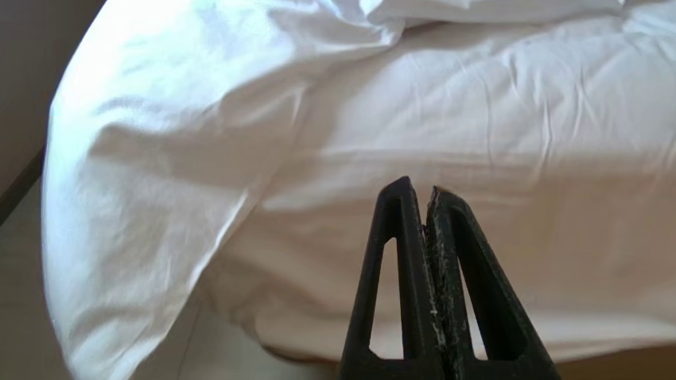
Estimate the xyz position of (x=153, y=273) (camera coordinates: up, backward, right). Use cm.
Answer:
(-6.7, -42.2, -14.6)

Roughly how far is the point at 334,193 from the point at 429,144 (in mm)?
92

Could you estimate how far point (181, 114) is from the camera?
0.421 metres

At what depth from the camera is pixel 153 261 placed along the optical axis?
0.423m

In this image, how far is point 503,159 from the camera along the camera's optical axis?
16.71 inches

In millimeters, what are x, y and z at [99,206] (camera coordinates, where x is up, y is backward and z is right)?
(-14, -423, -186)

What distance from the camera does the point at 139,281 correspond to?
1.375 feet

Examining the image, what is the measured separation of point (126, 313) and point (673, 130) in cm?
47.3

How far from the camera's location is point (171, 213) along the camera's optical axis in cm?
43.1

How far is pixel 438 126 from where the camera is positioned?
44.1 cm

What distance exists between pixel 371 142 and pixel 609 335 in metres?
0.326

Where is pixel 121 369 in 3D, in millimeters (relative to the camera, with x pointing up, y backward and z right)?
(-138, -402, -165)

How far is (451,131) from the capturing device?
1.435 ft

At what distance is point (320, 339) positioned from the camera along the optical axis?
0.537 m

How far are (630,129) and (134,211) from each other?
1.356 feet

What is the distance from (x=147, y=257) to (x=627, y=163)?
40.1 centimetres

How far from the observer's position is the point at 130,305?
0.416 meters
